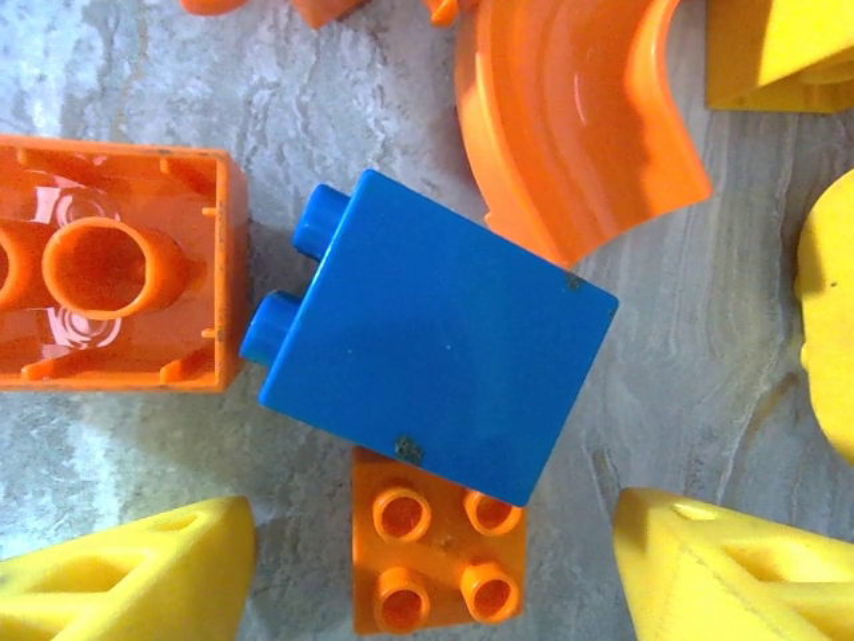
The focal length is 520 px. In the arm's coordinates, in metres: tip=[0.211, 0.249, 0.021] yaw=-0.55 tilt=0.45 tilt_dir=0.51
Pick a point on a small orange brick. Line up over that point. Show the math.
Small orange brick: pixel (441, 566)
Going straight down, the gripper lands at: (434, 518)
Offset right in the picture ≈ 0.001 m
Offset up in the picture ≈ -0.007 m
Picture right, in the arm's axes = (cos(yaw), sin(yaw)) = (cos(-0.55), sin(-0.55)) = (0.853, -0.523)
Picture up, in the arm's axes = (-sin(yaw), cos(yaw)) = (0.523, 0.853)
Move = offset right * picture right + offset up * picture up = 0.001 * (0.853, -0.523) + (-0.007) * (0.523, 0.853) = (-0.003, -0.006) m
Goal = tip + move = (0.211, 0.249) + (-0.003, -0.006) = (0.208, 0.243) m
Length of the move = sqrt((-0.003)^2 + (-0.006)^2) = 0.007 m
Lined up to begin with (within 0.02 m)? 0.007 < 0.02, so yes
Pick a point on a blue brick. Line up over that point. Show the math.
Blue brick: pixel (434, 387)
Going straight down, the gripper lands at: (434, 518)
Offset right in the picture ≈ -0.006 m
Offset up in the picture ≈ 0.029 m
Picture right, in the arm's axes = (cos(yaw), sin(yaw)) = (cos(-0.55), sin(-0.55)) = (0.853, -0.523)
Picture up, in the arm's axes = (-sin(yaw), cos(yaw)) = (0.523, 0.853)
Move = offset right * picture right + offset up * picture up = -0.006 * (0.853, -0.523) + 0.029 * (0.523, 0.853) = (0.010, 0.028) m
Goal = tip + move = (0.211, 0.249) + (0.010, 0.028) = (0.221, 0.277) m
Length of the move = sqrt(0.010^2 + 0.028^2) = 0.030 m
Lined up to begin with (within 0.02 m)? 0.030 >= 0.02, so no
